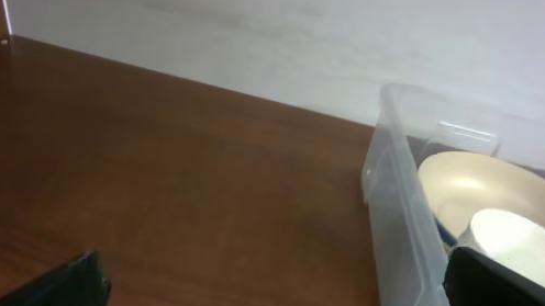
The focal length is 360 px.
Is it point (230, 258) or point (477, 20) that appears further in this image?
point (477, 20)

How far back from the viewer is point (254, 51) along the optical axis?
0.61 metres

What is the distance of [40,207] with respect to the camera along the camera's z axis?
0.36 m

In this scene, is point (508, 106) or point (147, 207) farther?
point (508, 106)

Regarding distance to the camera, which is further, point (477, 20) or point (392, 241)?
point (477, 20)

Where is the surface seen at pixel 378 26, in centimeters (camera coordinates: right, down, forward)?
(16.7, -19.9, 55.2)

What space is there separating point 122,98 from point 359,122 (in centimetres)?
40.5

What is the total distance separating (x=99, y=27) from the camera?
62.8 centimetres

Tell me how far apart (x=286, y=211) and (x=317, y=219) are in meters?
0.04

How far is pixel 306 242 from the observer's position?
394mm

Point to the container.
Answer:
(400, 196)

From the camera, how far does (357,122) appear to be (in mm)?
647

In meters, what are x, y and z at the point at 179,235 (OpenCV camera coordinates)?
(-0.094, 0.084, 0.368)

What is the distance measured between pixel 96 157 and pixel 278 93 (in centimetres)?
32.5

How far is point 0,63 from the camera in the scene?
57.2cm

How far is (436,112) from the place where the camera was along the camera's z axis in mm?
465

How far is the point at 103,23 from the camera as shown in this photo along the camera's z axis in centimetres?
62.1

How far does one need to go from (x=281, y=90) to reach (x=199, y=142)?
0.671 ft
